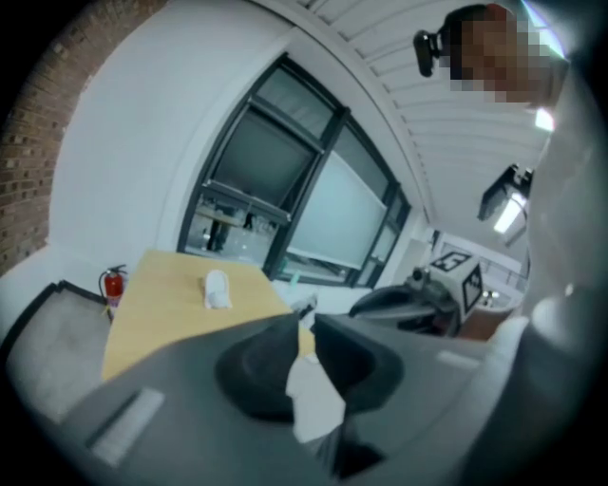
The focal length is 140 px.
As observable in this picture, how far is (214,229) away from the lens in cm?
130.4

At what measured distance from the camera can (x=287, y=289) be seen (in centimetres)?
153.5

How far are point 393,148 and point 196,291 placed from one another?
2.530 metres

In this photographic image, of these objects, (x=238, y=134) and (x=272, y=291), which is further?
(x=238, y=134)

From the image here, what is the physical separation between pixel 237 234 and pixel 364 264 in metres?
2.105

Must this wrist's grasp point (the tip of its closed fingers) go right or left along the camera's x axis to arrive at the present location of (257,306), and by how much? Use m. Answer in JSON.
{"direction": "left", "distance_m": 0.197}

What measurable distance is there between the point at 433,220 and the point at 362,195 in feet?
9.984

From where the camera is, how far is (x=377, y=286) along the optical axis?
2956mm

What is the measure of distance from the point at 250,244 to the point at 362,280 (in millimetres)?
2458

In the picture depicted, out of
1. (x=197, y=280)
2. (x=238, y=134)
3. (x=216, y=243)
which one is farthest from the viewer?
(x=216, y=243)

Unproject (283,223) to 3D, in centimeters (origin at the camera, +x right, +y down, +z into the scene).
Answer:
(-21.5, -18.1, 138.0)

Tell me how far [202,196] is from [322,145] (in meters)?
1.278

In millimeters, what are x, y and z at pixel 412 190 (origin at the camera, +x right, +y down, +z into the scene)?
(2069, -1001, 2302)

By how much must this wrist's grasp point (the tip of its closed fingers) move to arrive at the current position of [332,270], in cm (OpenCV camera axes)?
(45.7, 44.3, 235.8)

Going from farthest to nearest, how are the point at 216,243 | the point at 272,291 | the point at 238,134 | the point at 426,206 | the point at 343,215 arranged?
the point at 426,206, the point at 343,215, the point at 216,243, the point at 238,134, the point at 272,291

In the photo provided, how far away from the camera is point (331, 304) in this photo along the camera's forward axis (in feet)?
5.667

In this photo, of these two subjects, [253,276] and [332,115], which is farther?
[332,115]

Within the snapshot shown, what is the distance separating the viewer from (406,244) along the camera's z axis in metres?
2.752

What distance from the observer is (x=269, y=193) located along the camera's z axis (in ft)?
4.877

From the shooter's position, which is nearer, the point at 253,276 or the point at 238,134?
the point at 253,276

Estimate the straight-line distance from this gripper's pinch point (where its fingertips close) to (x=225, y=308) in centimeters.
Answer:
46.4

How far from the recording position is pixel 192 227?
117.9 centimetres

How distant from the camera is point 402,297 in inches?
7.56

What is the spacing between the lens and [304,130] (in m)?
1.160

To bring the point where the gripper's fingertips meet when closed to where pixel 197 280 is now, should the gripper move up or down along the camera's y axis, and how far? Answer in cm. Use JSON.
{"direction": "down", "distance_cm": 10.2}

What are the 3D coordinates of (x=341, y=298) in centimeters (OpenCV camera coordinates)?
(53.1, 84.0, 200.3)

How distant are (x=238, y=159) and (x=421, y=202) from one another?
3.391 m
